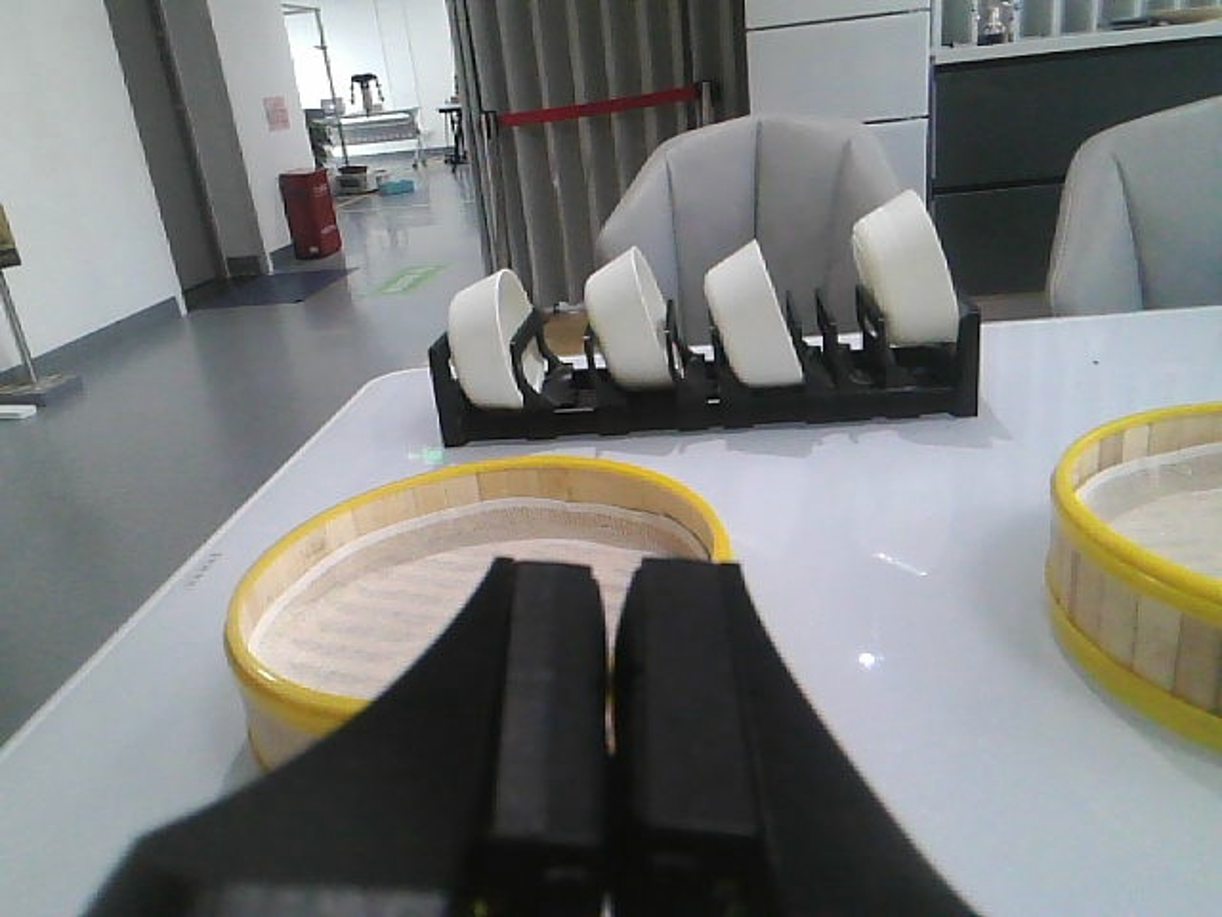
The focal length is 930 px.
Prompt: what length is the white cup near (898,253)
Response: The length of the white cup near (898,253) is about 10.5 cm.

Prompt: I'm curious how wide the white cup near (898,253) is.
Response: Measured across, the white cup near (898,253) comes to 5.6 cm.

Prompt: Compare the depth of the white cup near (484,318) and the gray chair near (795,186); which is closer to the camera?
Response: Of the white cup near (484,318) and the gray chair near (795,186), the shallower in depth is the white cup.

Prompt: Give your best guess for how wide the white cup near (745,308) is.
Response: To fit around the white cup near (745,308), the fingers should spread 4.7 cm.

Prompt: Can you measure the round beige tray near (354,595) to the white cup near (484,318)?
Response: The vector from the round beige tray near (354,595) to the white cup near (484,318) has a length of 28.6 cm.

